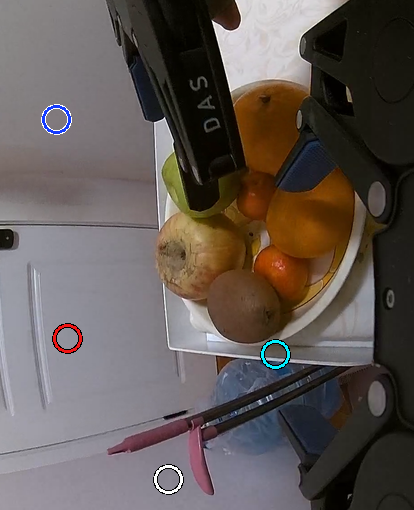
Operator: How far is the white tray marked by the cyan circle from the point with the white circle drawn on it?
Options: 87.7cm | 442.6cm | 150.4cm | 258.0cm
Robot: 87.7cm
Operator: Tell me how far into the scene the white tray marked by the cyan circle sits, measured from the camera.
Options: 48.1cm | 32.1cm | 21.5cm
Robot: 21.5cm
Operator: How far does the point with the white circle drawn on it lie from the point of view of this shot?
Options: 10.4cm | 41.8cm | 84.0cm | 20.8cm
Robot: 84.0cm
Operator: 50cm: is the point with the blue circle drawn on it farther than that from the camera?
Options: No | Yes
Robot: Yes
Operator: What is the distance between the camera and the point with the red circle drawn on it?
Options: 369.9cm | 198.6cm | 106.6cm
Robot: 106.6cm
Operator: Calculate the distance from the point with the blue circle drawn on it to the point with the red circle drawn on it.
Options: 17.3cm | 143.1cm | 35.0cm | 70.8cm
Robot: 70.8cm
